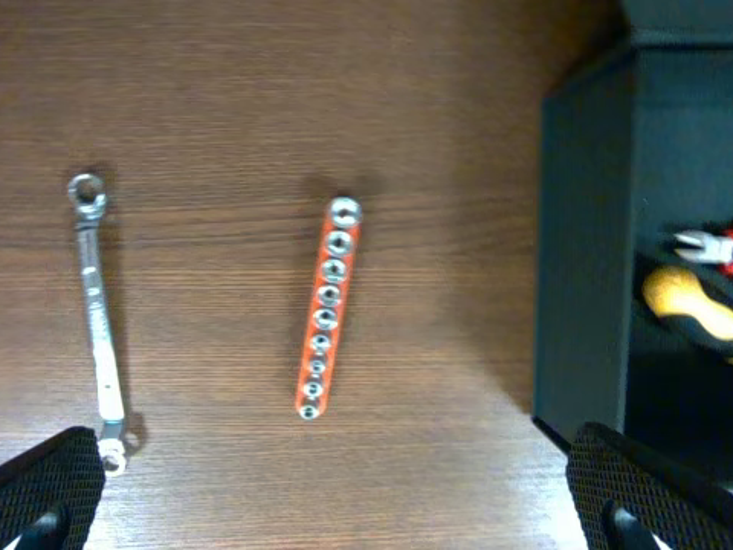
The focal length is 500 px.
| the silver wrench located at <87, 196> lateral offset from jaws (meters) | 0.138 left |
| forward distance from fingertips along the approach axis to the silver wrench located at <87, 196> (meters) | 0.192 |
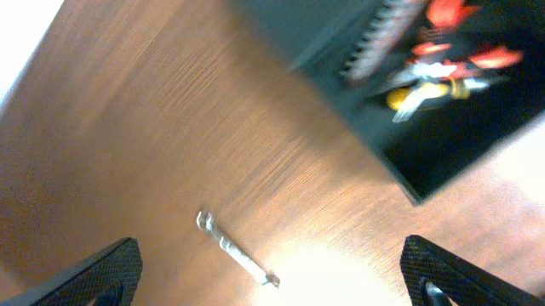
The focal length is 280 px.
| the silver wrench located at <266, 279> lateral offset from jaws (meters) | 0.011 left |
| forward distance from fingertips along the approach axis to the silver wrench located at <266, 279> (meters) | 0.218 |
